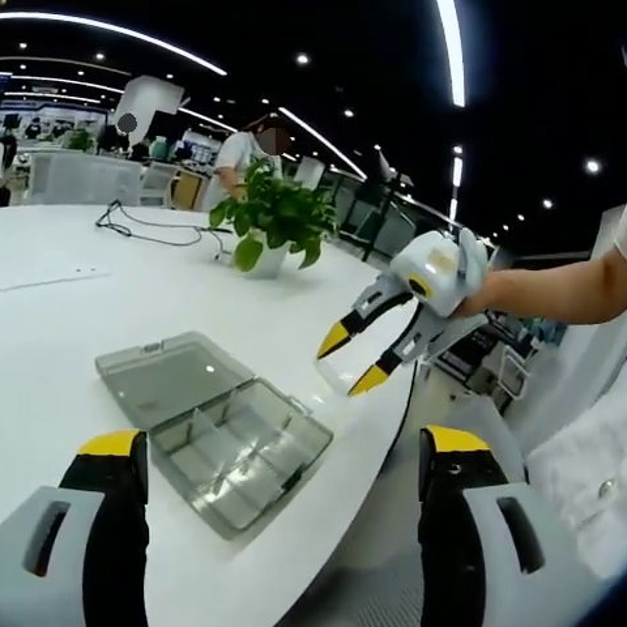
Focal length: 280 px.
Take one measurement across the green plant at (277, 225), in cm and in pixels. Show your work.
Actual span: about 28.1 cm
Edges: (233, 197), (319, 253)
Apparent span = sqrt((319 - 233)^2 + (253 - 197)^2) = 103 px
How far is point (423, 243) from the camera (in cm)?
21.3
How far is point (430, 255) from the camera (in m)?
0.206
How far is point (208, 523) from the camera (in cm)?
18.2
